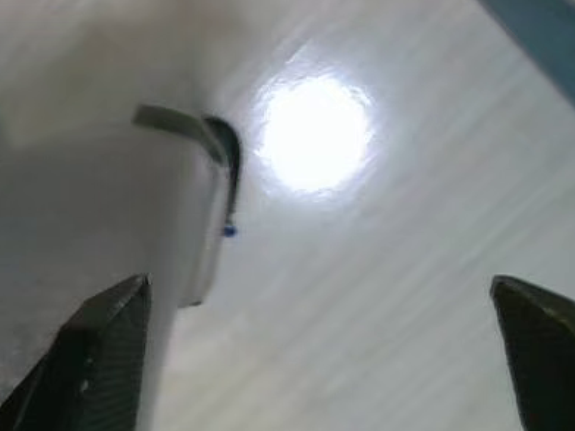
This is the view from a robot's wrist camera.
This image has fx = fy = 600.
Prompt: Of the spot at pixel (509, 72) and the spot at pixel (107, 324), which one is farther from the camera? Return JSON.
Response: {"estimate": "spot at pixel (509, 72)"}

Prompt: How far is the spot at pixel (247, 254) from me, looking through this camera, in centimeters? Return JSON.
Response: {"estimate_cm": 61.9}

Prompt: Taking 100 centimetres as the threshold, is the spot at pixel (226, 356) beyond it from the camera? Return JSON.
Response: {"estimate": false}

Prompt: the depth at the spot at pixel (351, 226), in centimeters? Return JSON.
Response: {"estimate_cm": 60.5}

